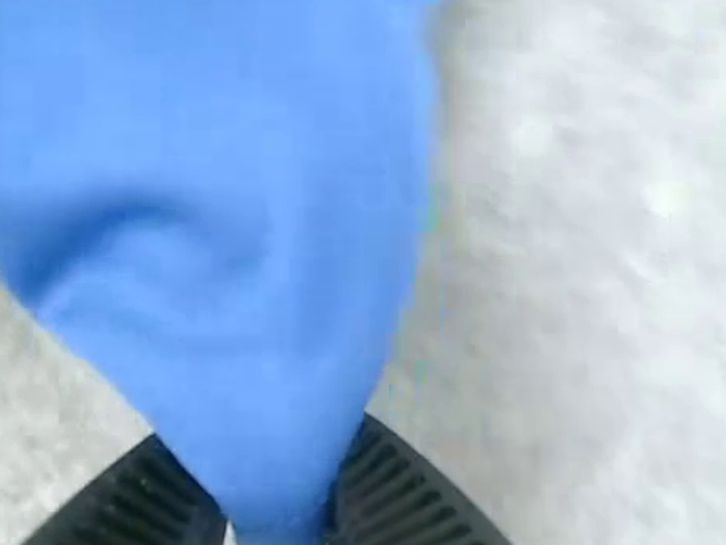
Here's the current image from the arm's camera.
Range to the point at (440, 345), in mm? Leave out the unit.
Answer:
230
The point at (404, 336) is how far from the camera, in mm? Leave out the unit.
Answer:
225
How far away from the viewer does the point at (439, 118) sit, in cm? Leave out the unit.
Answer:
20.7
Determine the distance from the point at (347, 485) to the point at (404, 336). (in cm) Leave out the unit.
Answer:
12.1
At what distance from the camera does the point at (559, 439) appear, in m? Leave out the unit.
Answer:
0.255
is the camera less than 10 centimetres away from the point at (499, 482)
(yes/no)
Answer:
No
